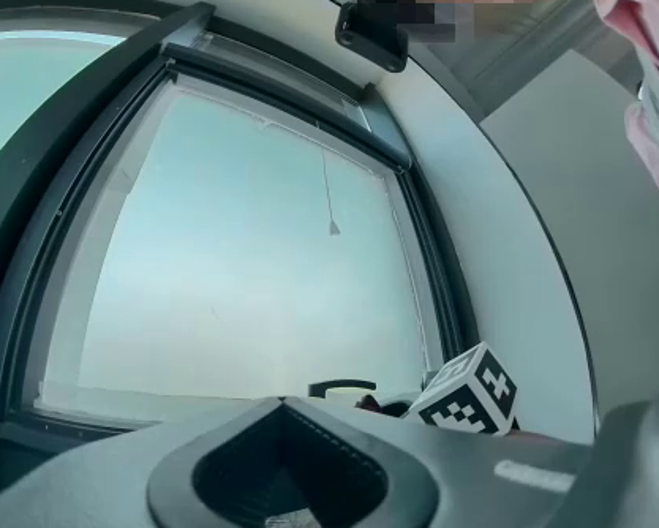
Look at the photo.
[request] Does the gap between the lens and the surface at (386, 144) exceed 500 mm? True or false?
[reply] True
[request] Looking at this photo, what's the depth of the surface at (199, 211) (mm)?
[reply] About 385 mm.
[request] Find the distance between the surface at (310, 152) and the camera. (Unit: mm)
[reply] Depth: 675 mm.
